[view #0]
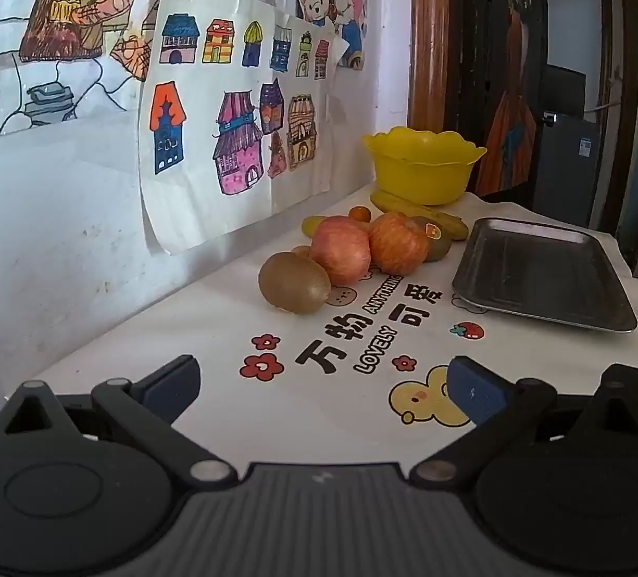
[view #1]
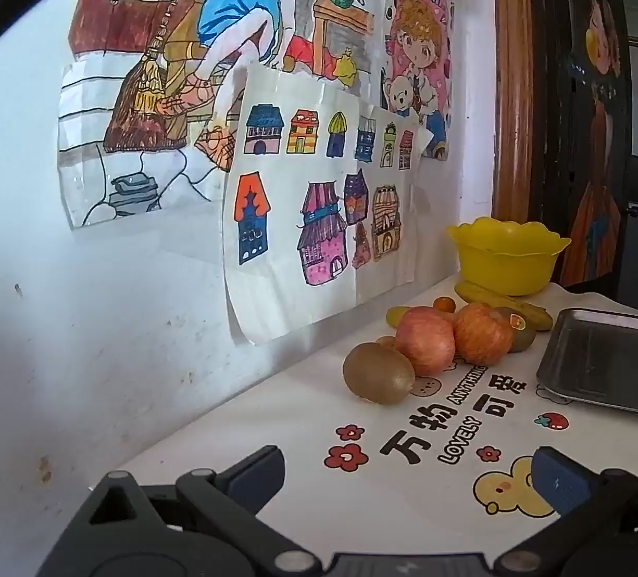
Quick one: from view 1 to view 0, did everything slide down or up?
Up
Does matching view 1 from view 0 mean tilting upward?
Yes
